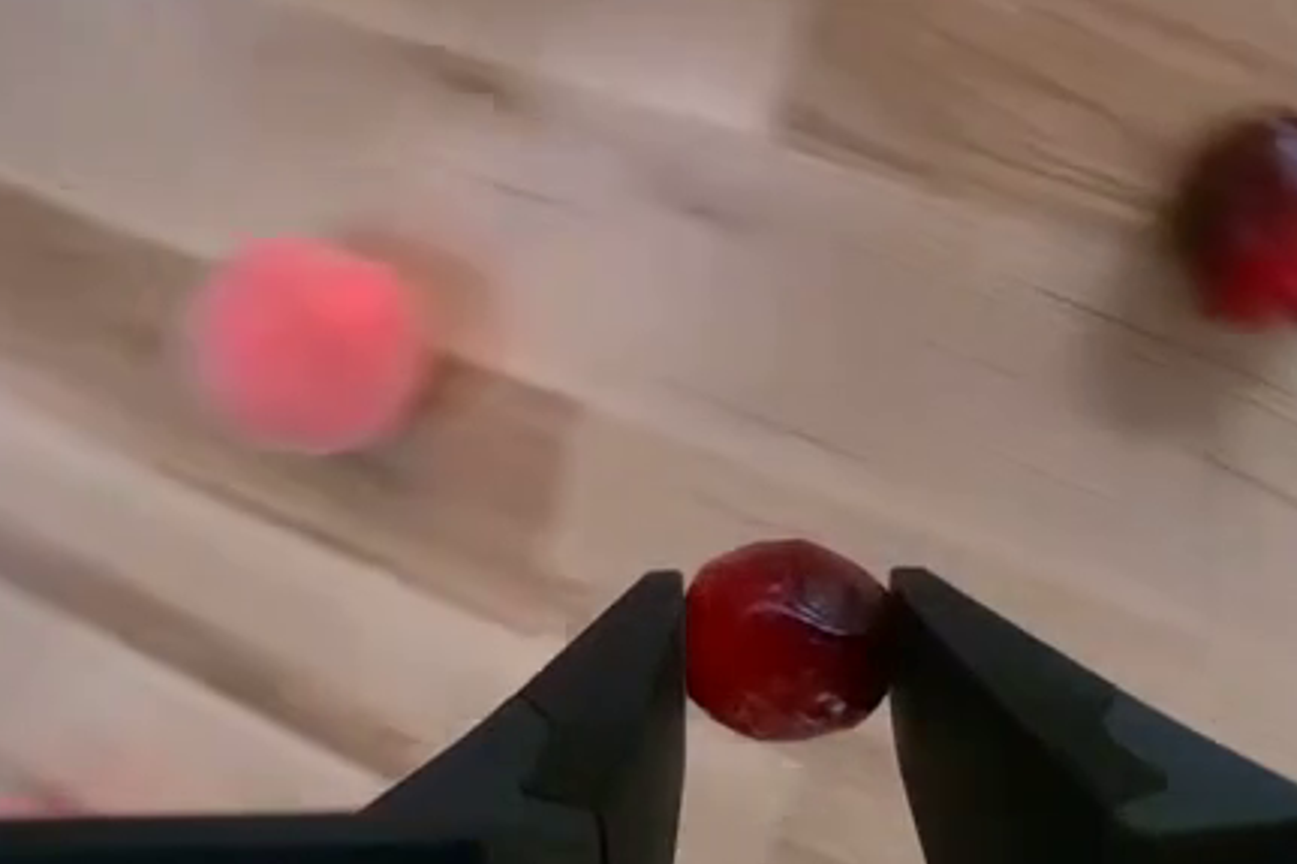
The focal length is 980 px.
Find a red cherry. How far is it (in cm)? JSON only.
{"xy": [789, 633], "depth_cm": 9.6}
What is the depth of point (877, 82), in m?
0.122
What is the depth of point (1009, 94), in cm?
11.7
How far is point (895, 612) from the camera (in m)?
0.098
